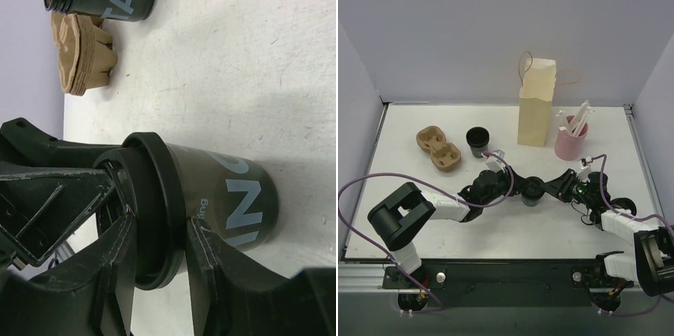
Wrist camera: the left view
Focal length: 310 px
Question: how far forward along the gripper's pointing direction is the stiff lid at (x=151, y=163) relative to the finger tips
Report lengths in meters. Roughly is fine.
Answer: 0.02 m.

